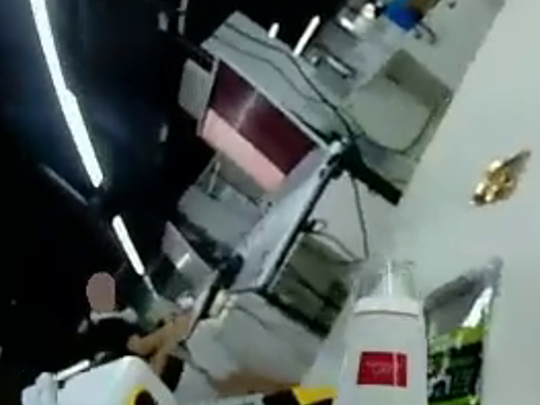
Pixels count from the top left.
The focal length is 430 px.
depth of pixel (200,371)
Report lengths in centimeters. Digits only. 197.7
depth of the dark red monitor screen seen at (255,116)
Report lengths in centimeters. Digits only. 75.6
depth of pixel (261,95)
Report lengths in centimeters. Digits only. 69.0
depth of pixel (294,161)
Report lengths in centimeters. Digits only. 79.3
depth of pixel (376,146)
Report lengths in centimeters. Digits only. 384.7
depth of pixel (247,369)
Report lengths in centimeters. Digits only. 185.9
